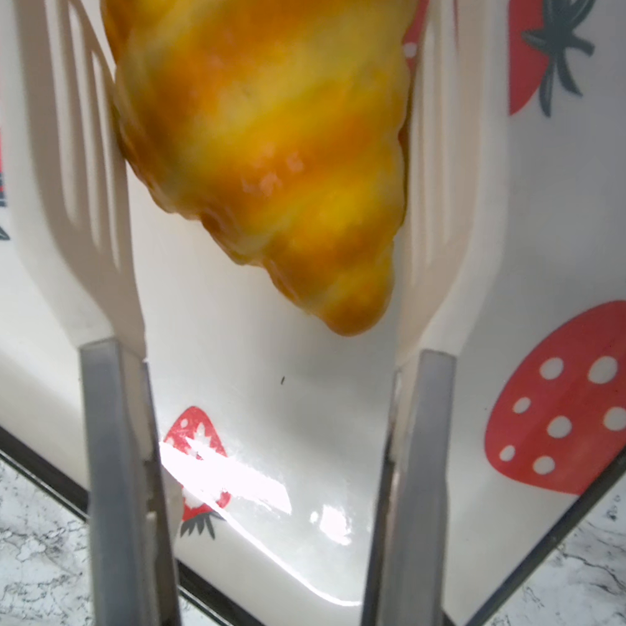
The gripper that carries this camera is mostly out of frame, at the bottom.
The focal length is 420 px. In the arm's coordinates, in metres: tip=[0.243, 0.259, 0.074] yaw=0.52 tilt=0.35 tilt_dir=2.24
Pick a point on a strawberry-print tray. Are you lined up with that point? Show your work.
Strawberry-print tray: pixel (605, 191)
Going straight down, the gripper lands at: (305, 486)
Error right in the picture ≈ 0.095 m
Error up in the picture ≈ 0.097 m
Picture right, in the arm's axes = (cos(yaw), sin(yaw)) = (cos(0.52), sin(0.52)) = (0.868, 0.497)
Picture up, in the arm's axes = (-sin(yaw), cos(yaw)) = (-0.497, 0.868)
Move = error right × picture right + error up × picture up = 0.095 × (0.868, 0.497) + 0.097 × (-0.497, 0.868) = (0.034, 0.131) m
New position = tip + move = (0.243, 0.259) + (0.034, 0.131) = (0.277, 0.390) m
Distance to move = √(0.034² + 0.131²) = 0.135 m
Lined up (within 0.02 m)? 0.135 ≥ 0.02, so no
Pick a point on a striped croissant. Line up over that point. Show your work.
Striped croissant: pixel (280, 177)
Going straight down, the gripper lands at: (305, 486)
Error right in the picture ≈ -0.005 m
Error up in the picture ≈ 0.086 m
Picture right, in the arm's axes = (cos(yaw), sin(yaw)) = (cos(0.52), sin(0.52)) = (0.868, 0.497)
Picture up, in the arm's axes = (-sin(yaw), cos(yaw)) = (-0.497, 0.868)
Move = error right × picture right + error up × picture up = -0.005 × (0.868, 0.497) + 0.086 × (-0.497, 0.868) = (-0.047, 0.072) m
New position = tip + move = (0.243, 0.259) + (-0.047, 0.072) = (0.196, 0.331) m
Distance to move = √((-0.047)² + 0.072²) = 0.086 m
Lined up before moving (within 0.02 m)? 0.086 ≥ 0.02, so no
